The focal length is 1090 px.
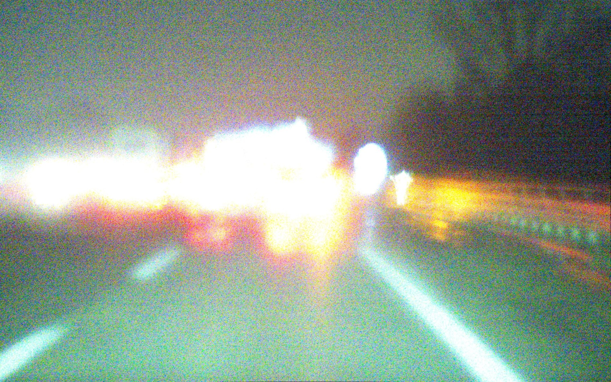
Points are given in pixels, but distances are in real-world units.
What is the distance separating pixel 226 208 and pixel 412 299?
125 feet

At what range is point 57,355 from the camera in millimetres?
9120

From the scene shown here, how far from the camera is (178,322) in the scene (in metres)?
11.1

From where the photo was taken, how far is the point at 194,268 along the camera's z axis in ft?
57.9

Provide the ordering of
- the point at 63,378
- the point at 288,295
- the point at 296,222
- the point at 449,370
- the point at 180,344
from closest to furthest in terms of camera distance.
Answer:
the point at 63,378, the point at 449,370, the point at 180,344, the point at 288,295, the point at 296,222

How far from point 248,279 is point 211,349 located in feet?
20.8

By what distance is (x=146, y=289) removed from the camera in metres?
14.3

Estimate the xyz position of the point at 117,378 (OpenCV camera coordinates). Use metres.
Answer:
(-1.42, 1.45, 8.31)

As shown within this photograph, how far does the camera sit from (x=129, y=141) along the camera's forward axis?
182 feet

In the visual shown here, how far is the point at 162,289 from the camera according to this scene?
14352 mm

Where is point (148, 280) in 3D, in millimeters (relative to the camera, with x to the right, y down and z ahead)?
(-2244, 1345, 15736)

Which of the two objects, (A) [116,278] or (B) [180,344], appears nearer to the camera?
(B) [180,344]

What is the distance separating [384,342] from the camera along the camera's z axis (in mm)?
9969

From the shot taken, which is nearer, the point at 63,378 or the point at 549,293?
the point at 63,378

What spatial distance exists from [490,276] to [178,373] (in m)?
9.45

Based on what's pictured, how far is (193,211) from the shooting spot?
51.4m

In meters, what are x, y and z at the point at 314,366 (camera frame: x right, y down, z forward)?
(0.09, 1.44, 8.86)

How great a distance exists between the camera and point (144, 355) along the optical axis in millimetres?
9172

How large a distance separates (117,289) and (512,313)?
5.06 metres

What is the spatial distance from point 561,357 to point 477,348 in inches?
30.2

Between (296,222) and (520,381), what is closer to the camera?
(520,381)

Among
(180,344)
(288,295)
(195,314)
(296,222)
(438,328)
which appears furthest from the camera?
(296,222)

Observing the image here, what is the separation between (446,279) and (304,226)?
17.0 m
